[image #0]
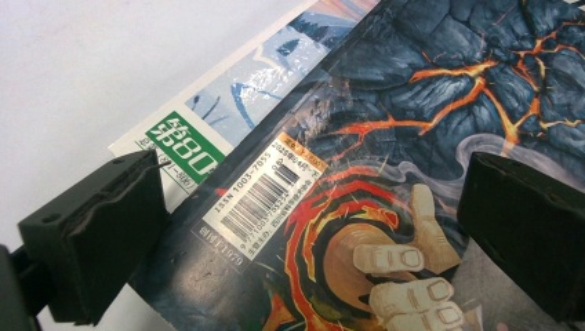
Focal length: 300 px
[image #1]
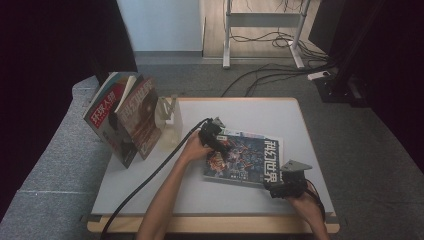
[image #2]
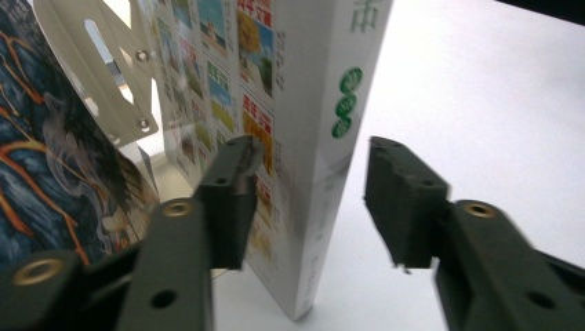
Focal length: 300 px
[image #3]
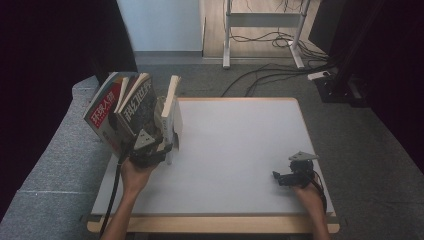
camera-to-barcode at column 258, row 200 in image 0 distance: 9 cm
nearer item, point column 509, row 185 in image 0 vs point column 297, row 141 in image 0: Point column 509, row 185 in image 0
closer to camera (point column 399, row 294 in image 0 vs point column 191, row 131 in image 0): Point column 399, row 294 in image 0
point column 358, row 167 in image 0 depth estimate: 10 cm
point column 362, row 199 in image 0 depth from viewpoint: 9 cm
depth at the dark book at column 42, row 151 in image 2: 12 cm
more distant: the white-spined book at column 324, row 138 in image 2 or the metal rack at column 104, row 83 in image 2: The metal rack
